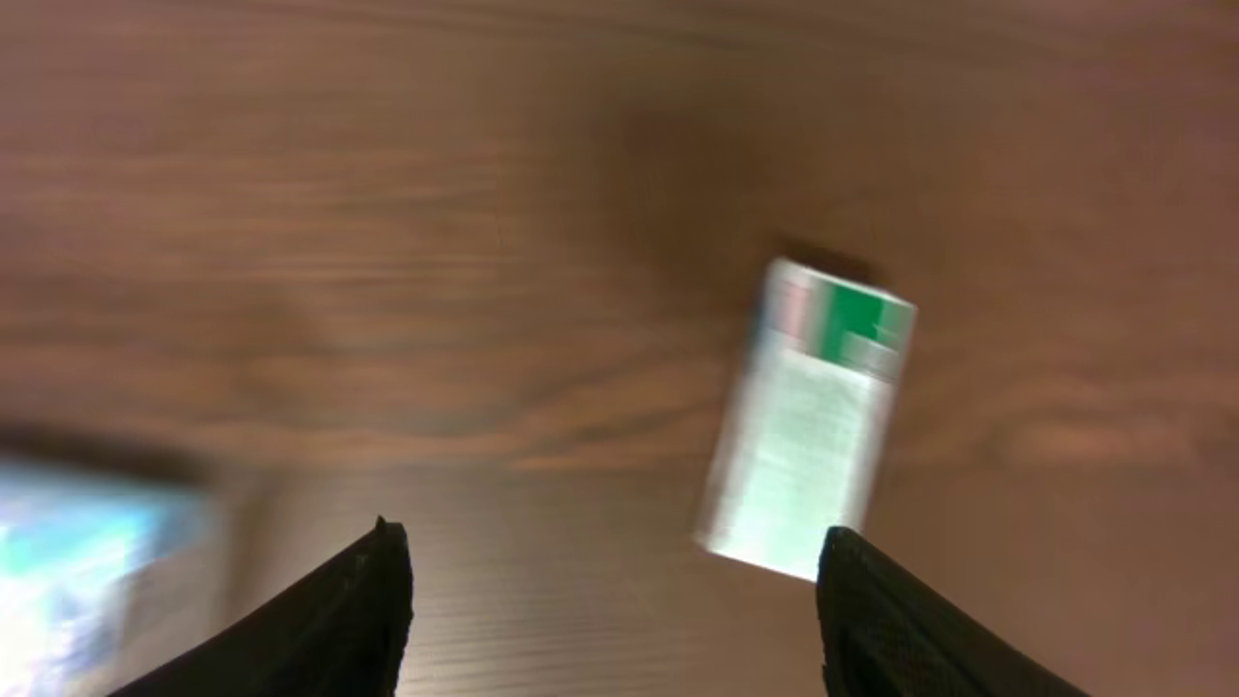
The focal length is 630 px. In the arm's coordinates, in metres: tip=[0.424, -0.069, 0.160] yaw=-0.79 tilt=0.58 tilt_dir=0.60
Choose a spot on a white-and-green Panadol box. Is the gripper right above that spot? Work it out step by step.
White-and-green Panadol box: at (794, 467)
Going straight down, the gripper lands at: (567, 487)
Error right in the picture ~ 0.086 m
Error up in the picture ~ 0.010 m
Picture right, in the arm's axes = (cos(yaw), sin(yaw)) = (cos(-0.79), sin(-0.79)) = (0.704, -0.710)
Picture up, in the arm's axes = (-sin(yaw), cos(yaw)) = (0.710, 0.704)
Move = error right * picture right + error up * picture up = 0.086 * (0.704, -0.710) + 0.010 * (0.710, 0.704) = (0.068, -0.054) m
Goal = tip + move = (0.424, -0.069) + (0.068, -0.054) = (0.492, -0.123) m
Length of the move = sqrt(0.068**2 + (-0.054)**2) = 0.087 m
Lined up (within 0.02 m)? 0.087 >= 0.02, so no
